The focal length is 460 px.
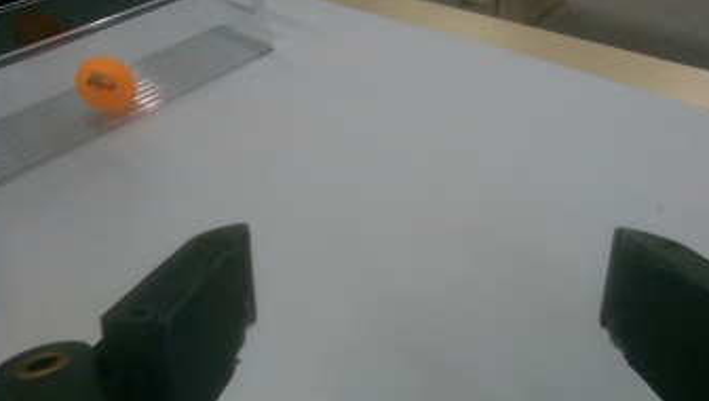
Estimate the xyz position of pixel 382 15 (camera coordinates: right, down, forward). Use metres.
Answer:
(0.033, -0.205, 0.515)

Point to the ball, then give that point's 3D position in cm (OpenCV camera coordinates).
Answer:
[104, 83], at (-18.2, -8.5, 34.9)

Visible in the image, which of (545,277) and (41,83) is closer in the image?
(545,277)

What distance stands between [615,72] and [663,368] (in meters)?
0.373

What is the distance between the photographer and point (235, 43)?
1.334 ft

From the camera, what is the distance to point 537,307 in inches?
8.13

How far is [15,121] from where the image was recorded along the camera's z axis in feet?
1.055

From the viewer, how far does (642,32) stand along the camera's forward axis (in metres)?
1.778

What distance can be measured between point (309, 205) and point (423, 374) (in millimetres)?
126

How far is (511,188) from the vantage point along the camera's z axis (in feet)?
0.879

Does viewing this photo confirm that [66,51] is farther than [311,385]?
Yes

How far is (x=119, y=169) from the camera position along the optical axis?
32.6 cm

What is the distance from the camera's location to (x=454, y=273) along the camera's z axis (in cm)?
22.8

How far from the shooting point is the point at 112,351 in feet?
0.212

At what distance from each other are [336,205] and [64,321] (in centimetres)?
15.0

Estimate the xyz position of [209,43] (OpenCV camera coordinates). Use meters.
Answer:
(-0.118, -0.129, 0.390)

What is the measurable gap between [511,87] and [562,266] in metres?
0.176

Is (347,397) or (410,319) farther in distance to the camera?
(410,319)
